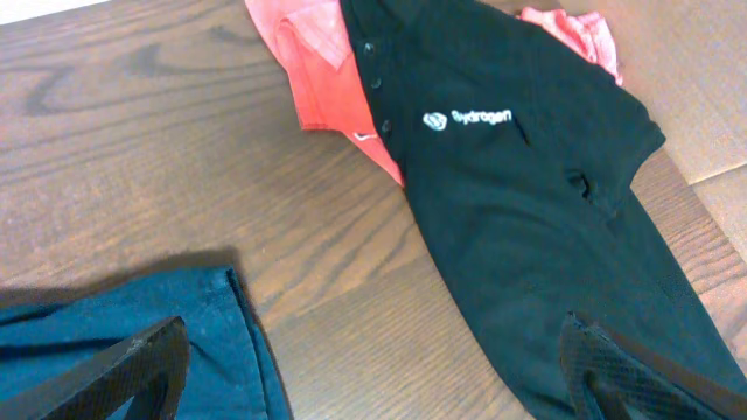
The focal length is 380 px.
Question: left or right for the navy cloth at column 53, row 336
Answer: left

Question: How much distance separates the camera from the navy cloth at column 53, row 336, in cm? Just the number.
Answer: 25.7

Question: the black polo shirt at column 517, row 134 less than 20cm from the end effector fingertips
True or false?
Answer: False.

